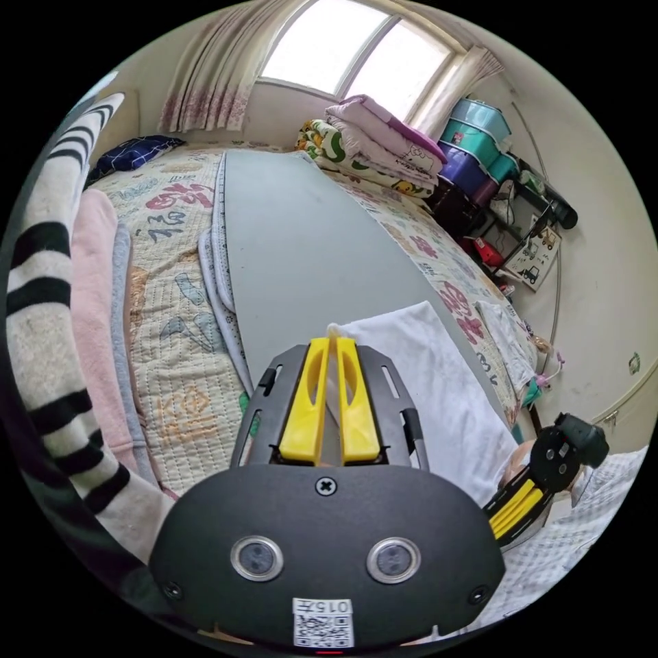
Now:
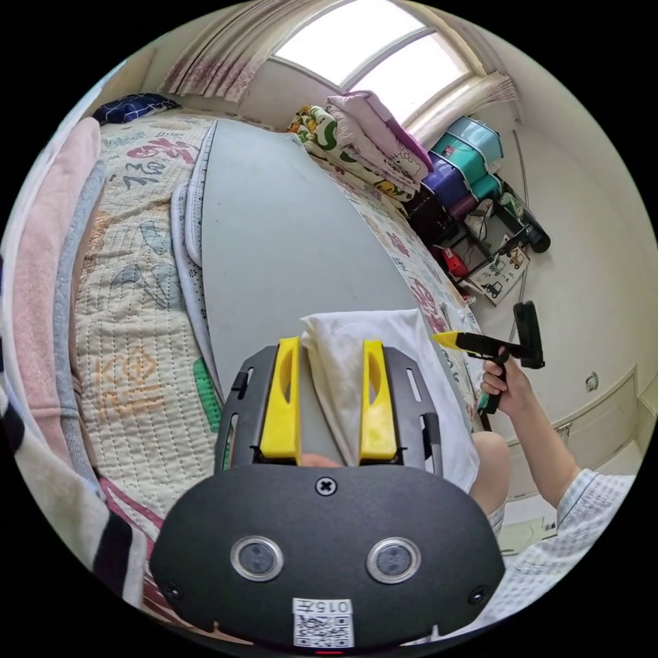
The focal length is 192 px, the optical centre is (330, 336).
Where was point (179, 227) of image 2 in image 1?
[210, 276]
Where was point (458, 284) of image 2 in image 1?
[495, 274]
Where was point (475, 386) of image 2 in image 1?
[516, 386]
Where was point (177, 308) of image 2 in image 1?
[221, 351]
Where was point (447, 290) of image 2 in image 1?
[481, 285]
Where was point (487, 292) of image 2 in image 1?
[525, 278]
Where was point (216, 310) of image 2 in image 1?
[253, 352]
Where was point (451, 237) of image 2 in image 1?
[480, 226]
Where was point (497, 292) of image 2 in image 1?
[535, 277]
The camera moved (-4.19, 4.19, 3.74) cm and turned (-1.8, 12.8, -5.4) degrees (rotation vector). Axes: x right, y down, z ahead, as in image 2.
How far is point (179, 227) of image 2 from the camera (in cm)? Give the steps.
In image 1: (210, 276)
Lens distortion: too large to triangulate
Depth ≈ 29.8 cm
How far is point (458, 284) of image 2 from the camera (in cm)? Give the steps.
In image 1: (495, 274)
Lens distortion: too large to triangulate
Depth ≈ 279.5 cm
